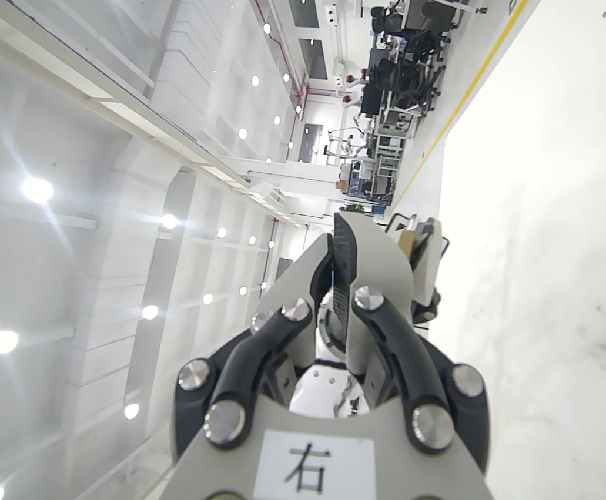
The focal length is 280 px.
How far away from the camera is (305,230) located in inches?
249.59

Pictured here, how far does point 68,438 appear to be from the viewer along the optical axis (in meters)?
3.015

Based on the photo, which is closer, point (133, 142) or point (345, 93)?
point (133, 142)

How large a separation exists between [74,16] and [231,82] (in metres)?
2.324

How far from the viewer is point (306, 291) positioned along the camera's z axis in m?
0.102

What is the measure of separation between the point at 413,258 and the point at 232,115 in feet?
16.318

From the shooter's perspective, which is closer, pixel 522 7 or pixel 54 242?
pixel 522 7

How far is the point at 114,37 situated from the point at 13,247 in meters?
2.184

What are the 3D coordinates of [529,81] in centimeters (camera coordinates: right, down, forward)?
(24.4, -18.1, 27.3)

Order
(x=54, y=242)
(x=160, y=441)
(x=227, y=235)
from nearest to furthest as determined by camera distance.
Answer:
(x=54, y=242) → (x=160, y=441) → (x=227, y=235)

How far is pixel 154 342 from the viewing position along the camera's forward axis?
3.956 meters

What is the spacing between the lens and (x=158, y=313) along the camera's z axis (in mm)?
3982

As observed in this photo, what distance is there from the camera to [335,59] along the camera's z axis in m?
5.117

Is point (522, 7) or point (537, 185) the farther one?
point (522, 7)

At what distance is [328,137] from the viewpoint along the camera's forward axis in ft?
19.079

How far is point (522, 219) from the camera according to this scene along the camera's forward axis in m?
0.271

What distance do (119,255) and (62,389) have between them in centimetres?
152.1

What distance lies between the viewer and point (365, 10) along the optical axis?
3685mm

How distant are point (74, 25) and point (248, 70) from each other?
2.735 meters

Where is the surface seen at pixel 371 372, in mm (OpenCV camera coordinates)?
(22, 37, 89)

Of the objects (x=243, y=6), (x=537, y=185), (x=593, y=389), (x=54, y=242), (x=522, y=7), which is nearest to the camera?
(x=593, y=389)

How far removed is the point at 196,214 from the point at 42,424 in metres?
2.917

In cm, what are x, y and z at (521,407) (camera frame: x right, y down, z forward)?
(19.5, 14.1, 24.4)
